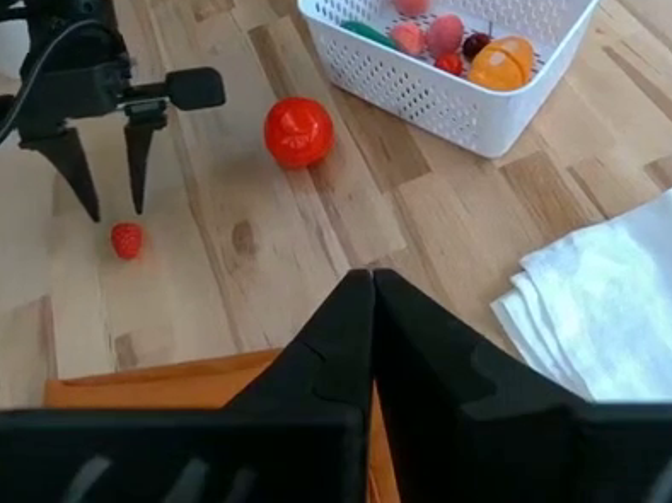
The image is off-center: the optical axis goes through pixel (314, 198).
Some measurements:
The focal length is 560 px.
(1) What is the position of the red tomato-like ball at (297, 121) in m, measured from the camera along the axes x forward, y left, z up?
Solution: 0.422, 0.021, 0.057
